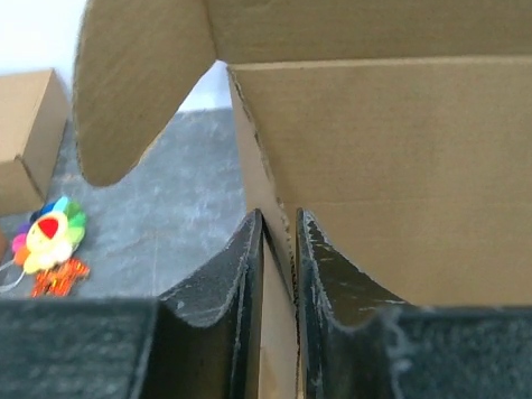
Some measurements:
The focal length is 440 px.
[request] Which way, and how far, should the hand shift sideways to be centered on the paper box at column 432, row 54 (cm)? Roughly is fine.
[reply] Right by 5 cm.
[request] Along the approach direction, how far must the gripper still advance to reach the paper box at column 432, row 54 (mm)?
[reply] Approx. 50 mm.
